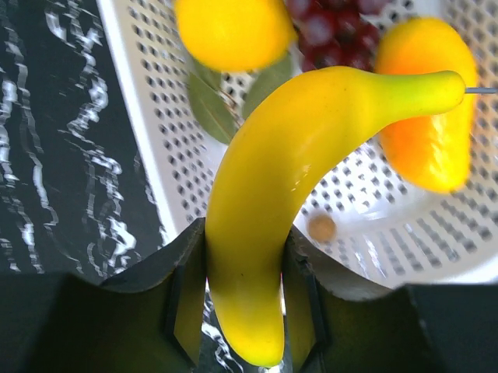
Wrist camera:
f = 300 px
Q1. In mm, what are the coordinates of the banana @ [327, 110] in a camera-aligned frame (x right, y down, z forward) whose origin is the gripper's fingertip point?
A1. [27, -44, -53]

